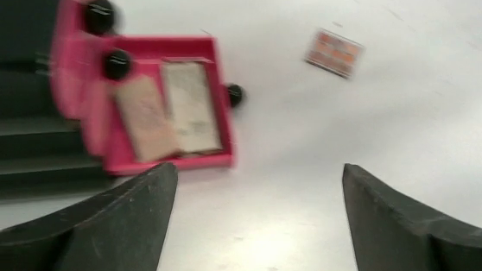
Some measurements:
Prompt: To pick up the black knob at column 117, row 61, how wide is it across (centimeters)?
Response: I'd put it at 2.2 cm.

